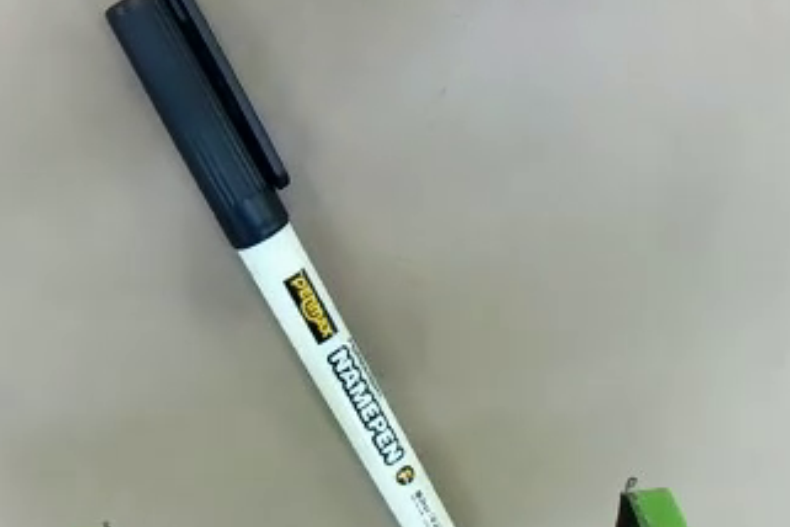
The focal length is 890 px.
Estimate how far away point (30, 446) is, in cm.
18.6
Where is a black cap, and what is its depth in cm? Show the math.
Location: (168, 40)
Edges: (170, 132), (242, 93)
Span in pixels = √((242 − 170)² + (132 − 93)²) = 82 px
True span ≈ 1.5 cm
Depth = focal length × true span / span in pixels = 890 × 1.5 / 82 = 16.3 cm
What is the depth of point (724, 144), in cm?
17.0
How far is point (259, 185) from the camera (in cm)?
16.3
